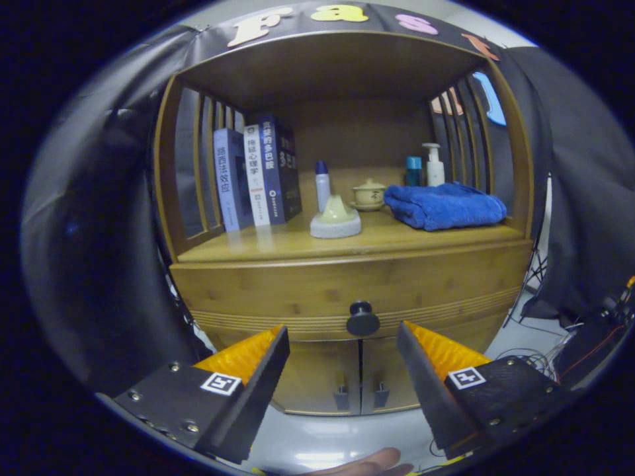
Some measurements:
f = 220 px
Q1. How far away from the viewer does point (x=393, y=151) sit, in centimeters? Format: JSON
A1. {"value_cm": 54.4}

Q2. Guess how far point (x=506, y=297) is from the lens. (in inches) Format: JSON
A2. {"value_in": 9.2}

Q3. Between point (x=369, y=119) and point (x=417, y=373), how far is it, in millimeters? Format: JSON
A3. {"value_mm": 654}

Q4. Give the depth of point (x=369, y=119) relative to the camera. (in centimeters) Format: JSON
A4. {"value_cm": 52.3}

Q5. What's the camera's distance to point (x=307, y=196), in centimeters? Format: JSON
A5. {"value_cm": 60.9}

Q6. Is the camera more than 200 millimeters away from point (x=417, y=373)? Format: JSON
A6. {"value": false}

